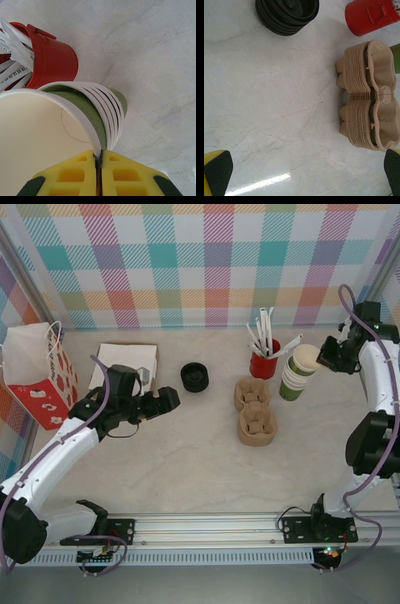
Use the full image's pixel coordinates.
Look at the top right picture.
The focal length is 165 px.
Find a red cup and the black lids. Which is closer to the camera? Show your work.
Red cup: at (372, 13), depth ~ 36.4 cm
Black lids: at (287, 11), depth ~ 23.3 cm
Depths: 23.3 < 36.4
Closer: black lids
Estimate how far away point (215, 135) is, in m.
0.229
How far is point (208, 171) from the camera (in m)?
0.073
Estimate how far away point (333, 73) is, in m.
0.378
